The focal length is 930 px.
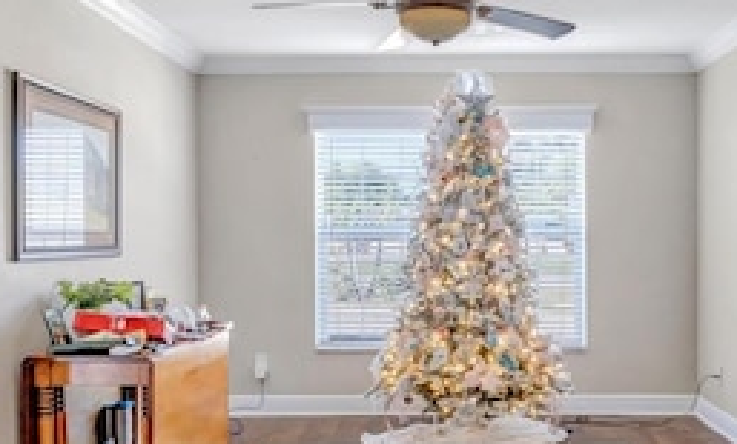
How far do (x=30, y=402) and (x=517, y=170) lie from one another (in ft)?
12.4

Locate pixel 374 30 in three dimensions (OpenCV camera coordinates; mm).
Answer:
(54, -1144, 5750)

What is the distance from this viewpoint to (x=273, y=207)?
6.79 metres

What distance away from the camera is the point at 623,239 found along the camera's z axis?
6528 millimetres

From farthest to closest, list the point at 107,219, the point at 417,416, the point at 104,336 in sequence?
1. the point at 417,416
2. the point at 107,219
3. the point at 104,336

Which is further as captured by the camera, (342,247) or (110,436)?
(342,247)

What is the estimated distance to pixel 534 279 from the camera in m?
6.06

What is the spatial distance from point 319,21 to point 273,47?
919mm

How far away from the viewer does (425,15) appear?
3.48 meters

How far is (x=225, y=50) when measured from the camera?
6548mm

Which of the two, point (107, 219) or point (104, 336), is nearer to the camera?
point (104, 336)

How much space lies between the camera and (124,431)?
4.59 metres

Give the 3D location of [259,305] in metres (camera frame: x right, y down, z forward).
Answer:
(-0.76, 0.61, 6.77)

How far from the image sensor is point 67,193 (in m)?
4.55

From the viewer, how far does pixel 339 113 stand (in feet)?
22.0

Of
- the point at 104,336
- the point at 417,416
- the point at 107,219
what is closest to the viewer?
the point at 104,336

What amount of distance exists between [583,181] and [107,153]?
327 cm

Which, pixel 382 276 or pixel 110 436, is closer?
pixel 110 436

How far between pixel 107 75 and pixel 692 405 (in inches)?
172

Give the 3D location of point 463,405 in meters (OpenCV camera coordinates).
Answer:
(0.59, 1.13, 5.59)

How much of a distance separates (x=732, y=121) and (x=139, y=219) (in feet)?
12.0

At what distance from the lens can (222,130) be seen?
22.4ft

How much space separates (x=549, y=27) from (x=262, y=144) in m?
3.21
